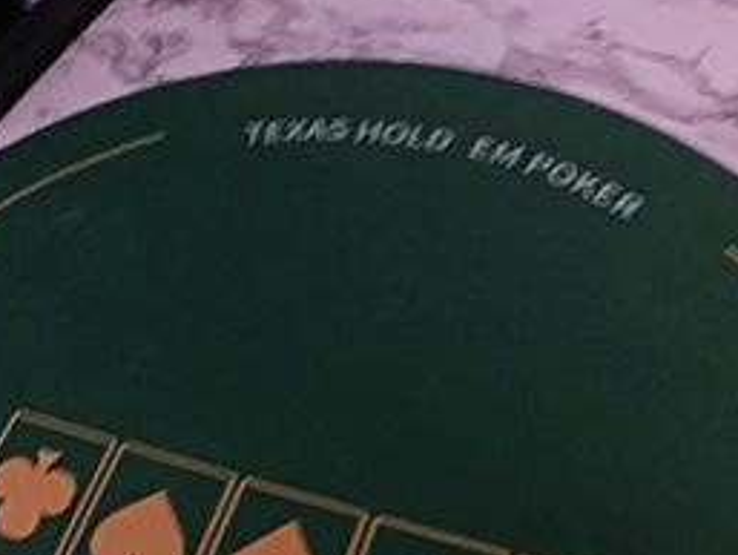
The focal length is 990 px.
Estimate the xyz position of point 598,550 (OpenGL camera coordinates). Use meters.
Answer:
(0.071, -0.082, -0.289)

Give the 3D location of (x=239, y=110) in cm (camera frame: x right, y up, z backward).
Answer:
(-5.6, 7.3, -42.8)

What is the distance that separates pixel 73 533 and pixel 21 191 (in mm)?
169

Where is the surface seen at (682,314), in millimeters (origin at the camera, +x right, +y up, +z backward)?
(112, -11, -342)

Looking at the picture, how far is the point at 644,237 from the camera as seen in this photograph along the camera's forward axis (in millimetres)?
367

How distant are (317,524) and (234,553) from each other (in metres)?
0.028

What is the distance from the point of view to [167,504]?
1.014 feet

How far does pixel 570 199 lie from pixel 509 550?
0.148m

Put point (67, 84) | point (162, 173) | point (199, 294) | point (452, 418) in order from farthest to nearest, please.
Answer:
point (67, 84) → point (162, 173) → point (199, 294) → point (452, 418)

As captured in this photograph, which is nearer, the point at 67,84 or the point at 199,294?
the point at 199,294

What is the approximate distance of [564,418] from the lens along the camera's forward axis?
0.319m

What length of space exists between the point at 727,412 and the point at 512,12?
22.9 centimetres

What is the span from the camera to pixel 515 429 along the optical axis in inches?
12.49

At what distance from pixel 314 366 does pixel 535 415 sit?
7.7 centimetres

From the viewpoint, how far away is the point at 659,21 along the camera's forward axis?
0.454 m

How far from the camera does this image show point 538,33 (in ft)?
1.481

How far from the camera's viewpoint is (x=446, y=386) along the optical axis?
0.330 metres

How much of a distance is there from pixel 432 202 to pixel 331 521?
0.137 metres

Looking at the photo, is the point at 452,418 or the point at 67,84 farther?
the point at 67,84

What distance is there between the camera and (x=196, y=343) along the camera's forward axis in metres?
0.349

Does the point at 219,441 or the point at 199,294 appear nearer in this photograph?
the point at 219,441

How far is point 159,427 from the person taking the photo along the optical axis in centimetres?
32.8

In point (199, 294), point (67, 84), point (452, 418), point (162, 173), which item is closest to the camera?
point (452, 418)
